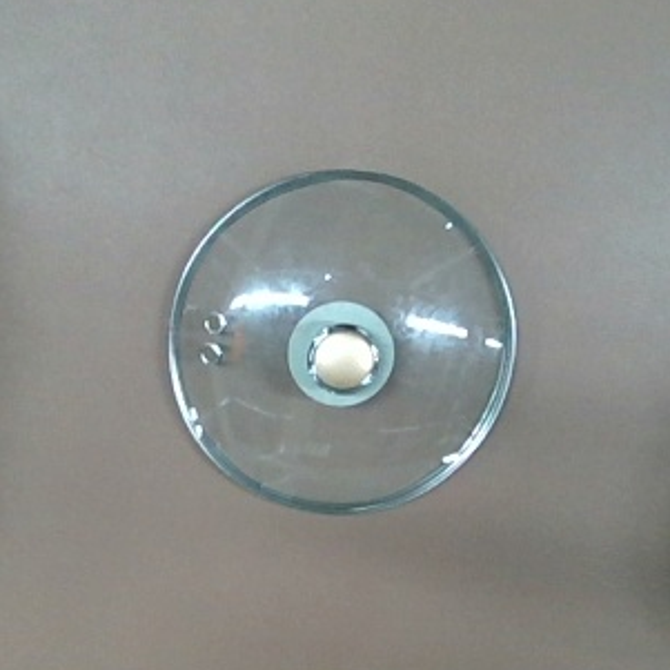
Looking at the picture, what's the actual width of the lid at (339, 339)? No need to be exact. That'd be about 24 centimetres.
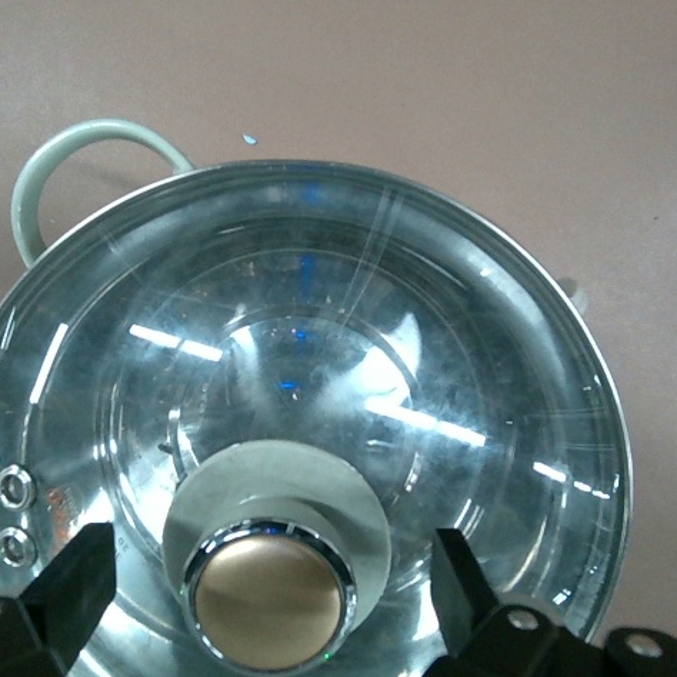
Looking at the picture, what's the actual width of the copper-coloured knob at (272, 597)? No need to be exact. That'd be about 4 centimetres.
